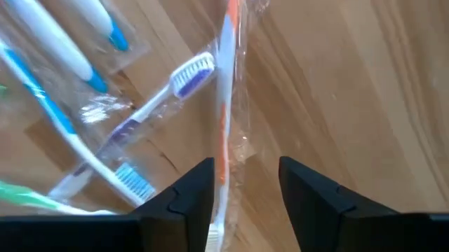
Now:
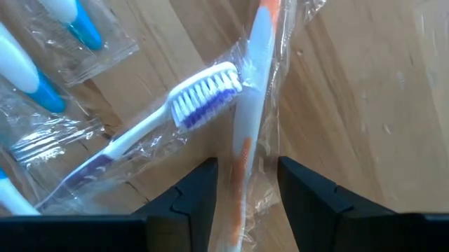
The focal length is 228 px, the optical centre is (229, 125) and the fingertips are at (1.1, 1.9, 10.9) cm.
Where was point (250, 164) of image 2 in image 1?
[226, 121]
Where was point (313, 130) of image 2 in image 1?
[274, 98]
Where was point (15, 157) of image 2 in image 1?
[80, 121]
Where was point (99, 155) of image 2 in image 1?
[129, 119]
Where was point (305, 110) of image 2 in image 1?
[266, 83]
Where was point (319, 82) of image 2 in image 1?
[275, 63]
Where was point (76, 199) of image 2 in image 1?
[117, 148]
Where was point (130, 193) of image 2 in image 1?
[149, 146]
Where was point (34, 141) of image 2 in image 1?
[90, 110]
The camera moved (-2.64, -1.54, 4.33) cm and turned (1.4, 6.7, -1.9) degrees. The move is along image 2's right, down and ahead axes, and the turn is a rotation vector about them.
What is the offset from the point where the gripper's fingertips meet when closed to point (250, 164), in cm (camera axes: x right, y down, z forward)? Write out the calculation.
In image 1: (226, 121)
Lens distortion: small
Without the rotation = (226, 121) rotated by (-1.4, -6.7, 1.9) degrees = (199, 126)
Shift in x = 199 - 250 = -51 px
Pixels from centre = 199 - 229 = -30 px
Depth = (focal length × move right - pixels from centre × move ahead) / shift = (228 × (-2.64) - (-30) × 4.33) / (-51) = (-601.92 - (-129.9)) / (-51) = -472.02 / (-51) = 9.3 cm
Right of the camera = (x - centre x) × depth / focal length = (250 - 229) × 9.3 / 228 = 0.9 cm
Down from the camera = (y - centre y) × depth / focal length = (164 - 125) × 9.3 / 228 = 1.6 cm
Offset = (right, down, depth) - fingertips = (0.9, 1.6, 9.3) - (1.1, 1.9, 10.9) = (-0.2, -0.3, -1.6) cm
Between the fingers? yes
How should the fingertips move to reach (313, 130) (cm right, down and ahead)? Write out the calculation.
In image 1: (274, 98)
Lens distortion: small
Without the rotation = (274, 98) rotated by (-1.4, -6.7, 1.9) degrees = (247, 105)
Shift in x = 247 - 313 = -66 px
Pixels from centre = 247 - 229 = 18 px
Depth = (focal length × move right - pixels from centre × move ahead) / shift = (228 × (-2.64) - 18 × 4.33) / (-66) = (-601.92 - 77.94) / (-66) = -679.86 / (-66) = 10.3 cm
Right of the camera = (x - centre x) × depth / focal length = (313 - 229) × 10.3 / 228 = 3.8 cm
Down from the camera = (y - centre y) × depth / focal length = (130 - 125) × 10.3 / 228 = 0.2 cm
Offset = (right, down, depth) - fingertips = (3.8, 0.2, 10.3) - (1.1, 1.9, 10.9) = (2.7, -1.7, -0.6) cm
Between the fingers? maybe
